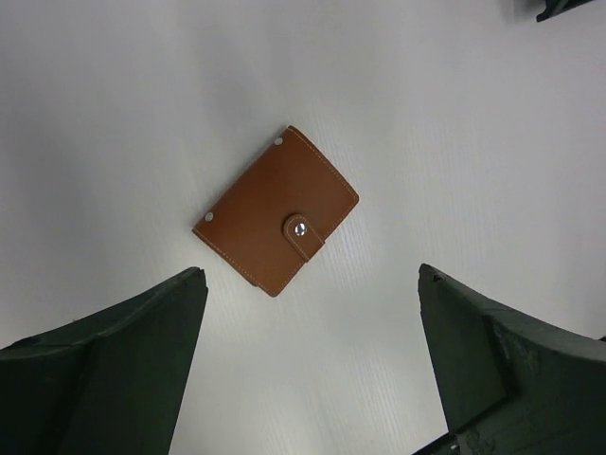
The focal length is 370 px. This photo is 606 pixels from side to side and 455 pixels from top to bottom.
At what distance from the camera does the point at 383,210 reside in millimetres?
321

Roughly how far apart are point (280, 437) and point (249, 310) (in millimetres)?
128

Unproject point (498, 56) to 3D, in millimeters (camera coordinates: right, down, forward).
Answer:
(175, -158, 337)

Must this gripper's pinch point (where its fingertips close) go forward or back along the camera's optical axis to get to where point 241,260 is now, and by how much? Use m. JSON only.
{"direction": "forward", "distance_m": 0.117}

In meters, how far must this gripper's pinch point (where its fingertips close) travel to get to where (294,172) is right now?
0.14

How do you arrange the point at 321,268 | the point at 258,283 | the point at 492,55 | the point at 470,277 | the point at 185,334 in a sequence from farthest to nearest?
1. the point at 470,277
2. the point at 492,55
3. the point at 321,268
4. the point at 258,283
5. the point at 185,334

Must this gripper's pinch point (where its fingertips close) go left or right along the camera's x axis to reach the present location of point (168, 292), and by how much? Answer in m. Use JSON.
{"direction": "left", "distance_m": 0.044}

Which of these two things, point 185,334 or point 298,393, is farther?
point 298,393

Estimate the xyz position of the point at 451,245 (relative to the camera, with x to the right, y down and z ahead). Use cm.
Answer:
(13.9, 1.6, 35.7)

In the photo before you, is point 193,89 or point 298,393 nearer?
point 193,89

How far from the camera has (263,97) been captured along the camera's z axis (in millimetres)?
267

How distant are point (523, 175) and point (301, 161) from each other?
0.25 m

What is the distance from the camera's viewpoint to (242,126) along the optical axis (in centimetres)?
26.5

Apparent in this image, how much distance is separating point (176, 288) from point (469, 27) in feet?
1.10

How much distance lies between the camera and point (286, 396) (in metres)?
0.32

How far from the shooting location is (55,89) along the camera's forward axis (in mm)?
221

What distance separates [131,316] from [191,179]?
179 millimetres

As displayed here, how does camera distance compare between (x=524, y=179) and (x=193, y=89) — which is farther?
(x=524, y=179)

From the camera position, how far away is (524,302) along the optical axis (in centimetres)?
41.2

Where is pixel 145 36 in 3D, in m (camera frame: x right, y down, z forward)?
(-0.103, -0.122, 0.233)

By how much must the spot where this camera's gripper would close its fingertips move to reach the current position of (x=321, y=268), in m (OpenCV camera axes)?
(0.010, 0.015, 0.161)

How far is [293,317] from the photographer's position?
12.15 inches

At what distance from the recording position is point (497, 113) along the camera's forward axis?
348mm

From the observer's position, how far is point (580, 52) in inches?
14.71

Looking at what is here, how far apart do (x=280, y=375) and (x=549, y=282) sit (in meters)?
0.33

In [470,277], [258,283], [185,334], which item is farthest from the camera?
[470,277]

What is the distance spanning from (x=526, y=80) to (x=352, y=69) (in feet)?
0.62
